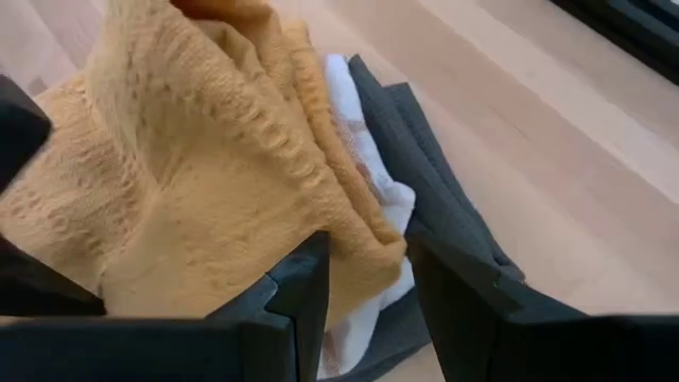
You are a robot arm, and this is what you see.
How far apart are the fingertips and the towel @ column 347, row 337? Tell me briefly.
Roughly 0.058 metres.
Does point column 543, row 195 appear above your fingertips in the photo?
Yes.
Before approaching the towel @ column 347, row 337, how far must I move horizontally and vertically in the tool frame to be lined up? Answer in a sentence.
Go 0.007 metres left and 0.054 metres down.
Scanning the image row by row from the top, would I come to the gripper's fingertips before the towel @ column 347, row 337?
Yes.
